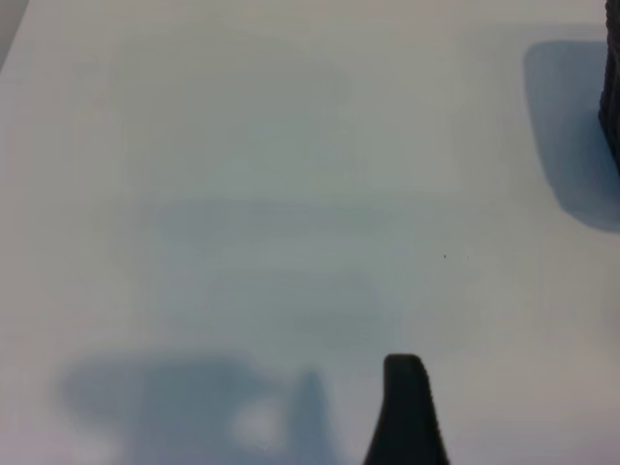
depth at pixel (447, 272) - 0.28 m
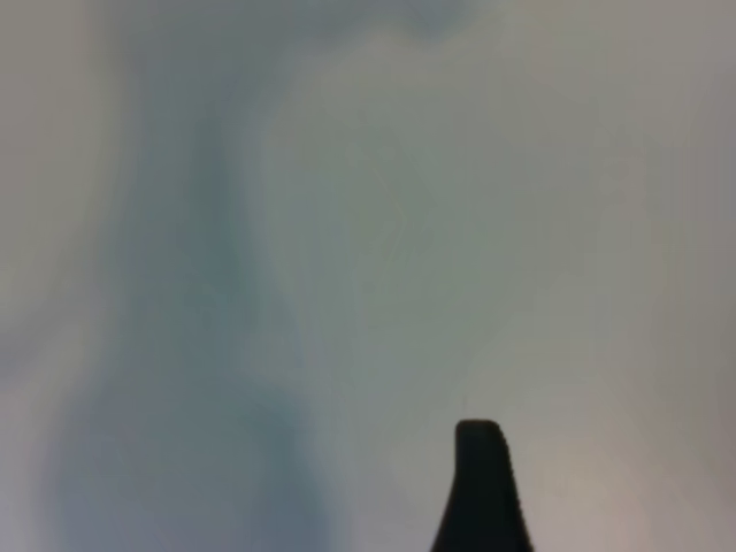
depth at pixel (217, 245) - 0.26 m
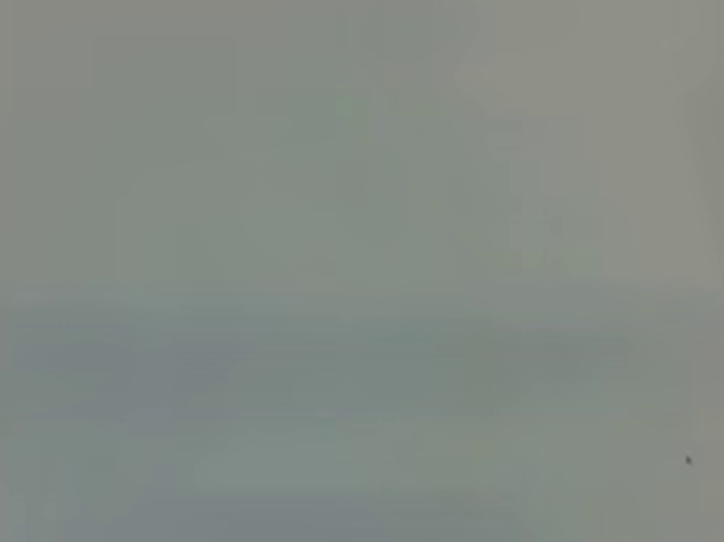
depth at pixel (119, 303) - 0.31 m
